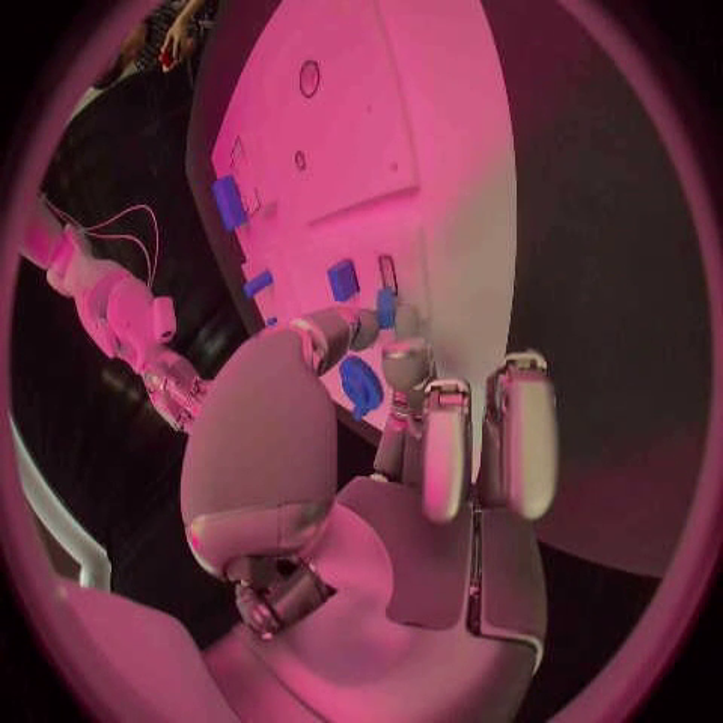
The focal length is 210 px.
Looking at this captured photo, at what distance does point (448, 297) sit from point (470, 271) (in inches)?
0.83

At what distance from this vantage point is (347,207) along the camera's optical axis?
0.417 ft

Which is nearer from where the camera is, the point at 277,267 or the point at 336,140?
the point at 336,140

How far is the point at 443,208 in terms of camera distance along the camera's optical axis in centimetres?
9.5

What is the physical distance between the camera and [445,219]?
9.8 cm

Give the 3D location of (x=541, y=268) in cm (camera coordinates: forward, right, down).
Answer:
(7.8, 9.1, -3.8)

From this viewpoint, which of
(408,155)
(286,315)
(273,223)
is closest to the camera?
(408,155)

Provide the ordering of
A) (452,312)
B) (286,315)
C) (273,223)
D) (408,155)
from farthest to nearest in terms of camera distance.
1. (286,315)
2. (273,223)
3. (452,312)
4. (408,155)

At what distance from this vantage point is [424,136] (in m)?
0.08

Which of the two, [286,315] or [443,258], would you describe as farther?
[286,315]

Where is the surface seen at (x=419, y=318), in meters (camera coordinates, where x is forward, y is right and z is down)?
(0.142, 0.040, -0.025)

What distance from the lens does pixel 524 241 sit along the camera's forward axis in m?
0.08

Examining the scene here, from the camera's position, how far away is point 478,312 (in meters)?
0.11

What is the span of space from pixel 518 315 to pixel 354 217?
11.9 centimetres

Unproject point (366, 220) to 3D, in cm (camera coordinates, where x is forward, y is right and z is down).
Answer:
(12.8, 0.2, -7.7)

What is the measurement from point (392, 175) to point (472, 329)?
9.0 centimetres

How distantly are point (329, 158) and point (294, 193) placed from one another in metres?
0.05

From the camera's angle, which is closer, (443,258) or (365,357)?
(443,258)

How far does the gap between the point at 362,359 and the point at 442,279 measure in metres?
0.12

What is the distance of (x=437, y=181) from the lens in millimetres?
89

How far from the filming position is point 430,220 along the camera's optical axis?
0.341ft

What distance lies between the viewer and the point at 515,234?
0.257 ft

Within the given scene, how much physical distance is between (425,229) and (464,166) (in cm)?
3.8
